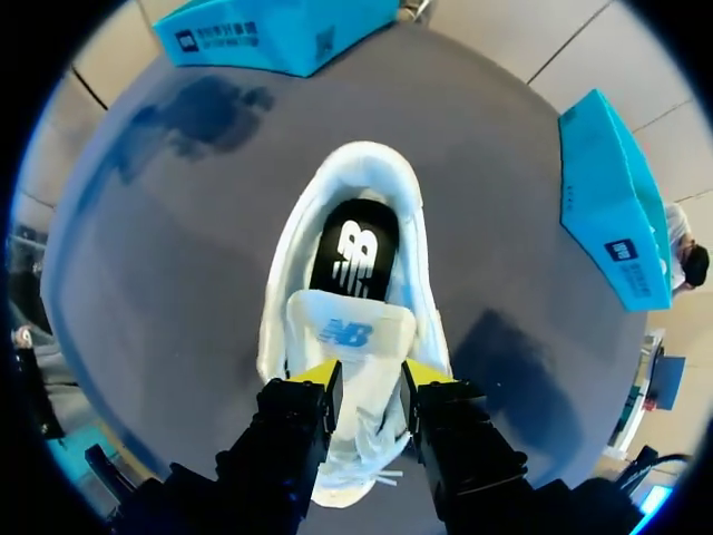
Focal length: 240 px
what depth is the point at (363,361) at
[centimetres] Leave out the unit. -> 11.7
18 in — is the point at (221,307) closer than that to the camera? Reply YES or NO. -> YES
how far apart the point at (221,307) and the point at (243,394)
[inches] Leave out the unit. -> 3.4
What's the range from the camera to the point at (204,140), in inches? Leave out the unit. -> 7.7
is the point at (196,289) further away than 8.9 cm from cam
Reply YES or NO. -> YES
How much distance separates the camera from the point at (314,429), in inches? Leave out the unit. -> 2.6
